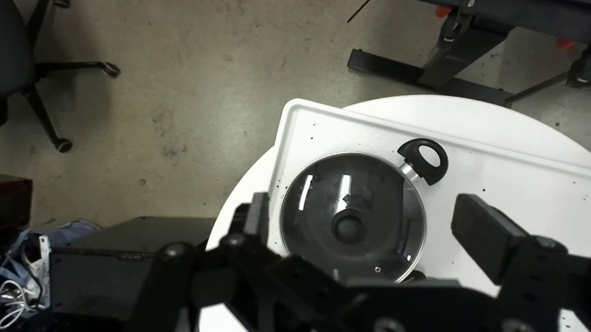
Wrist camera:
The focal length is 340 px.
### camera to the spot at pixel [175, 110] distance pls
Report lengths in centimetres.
About 162.7 cm.

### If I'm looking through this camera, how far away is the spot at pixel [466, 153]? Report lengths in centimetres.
About 66.0 cm.

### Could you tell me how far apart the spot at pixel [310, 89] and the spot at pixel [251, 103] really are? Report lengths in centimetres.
About 27.8 cm.

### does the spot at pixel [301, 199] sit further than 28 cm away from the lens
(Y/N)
Y.

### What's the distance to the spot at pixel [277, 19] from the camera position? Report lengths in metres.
About 1.497 m.

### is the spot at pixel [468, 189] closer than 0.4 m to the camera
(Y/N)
N.

